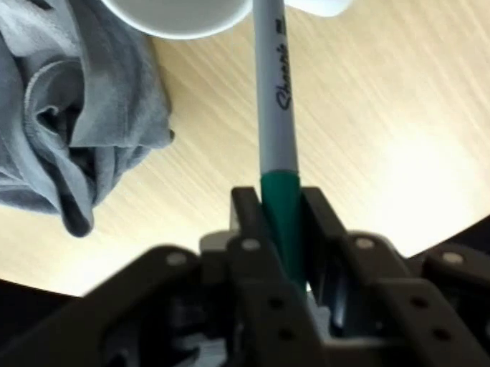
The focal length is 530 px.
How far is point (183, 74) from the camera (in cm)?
40.0
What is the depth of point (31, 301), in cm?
89.3
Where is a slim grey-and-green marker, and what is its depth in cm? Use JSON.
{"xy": [272, 54], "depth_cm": 17.8}
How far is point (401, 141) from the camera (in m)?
0.409
